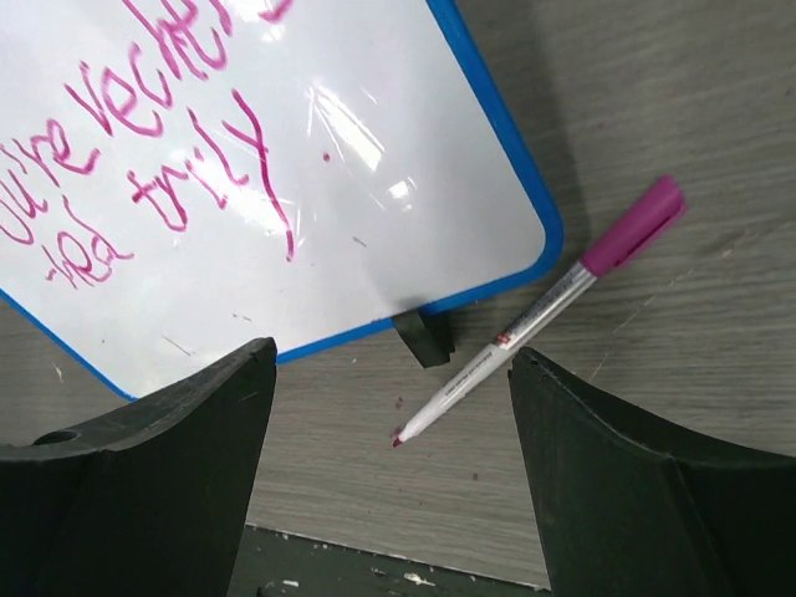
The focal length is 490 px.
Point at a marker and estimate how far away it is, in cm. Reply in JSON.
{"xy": [662, 204], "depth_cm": 17.7}
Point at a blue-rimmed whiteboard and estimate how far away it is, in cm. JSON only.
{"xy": [230, 171], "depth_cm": 18.6}
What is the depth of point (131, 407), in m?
0.094
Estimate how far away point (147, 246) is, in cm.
22.5
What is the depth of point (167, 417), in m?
0.088
